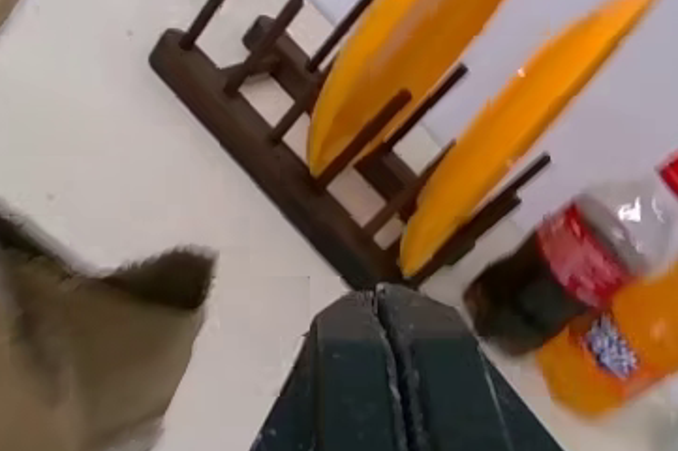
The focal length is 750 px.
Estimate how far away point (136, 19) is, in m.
0.45
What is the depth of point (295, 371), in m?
0.08
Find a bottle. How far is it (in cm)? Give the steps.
Pixel: (607, 237)
Edge pixels: (562, 211), (619, 288)
Size in the image = sqrt((619 - 562)^2 + (288 - 211)^2) = 96 px
Actual size: about 5.5 cm
Depth = focal length * actual size / size in the image = 750 * 5.5 / 96 = 43.0 cm
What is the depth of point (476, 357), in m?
0.07
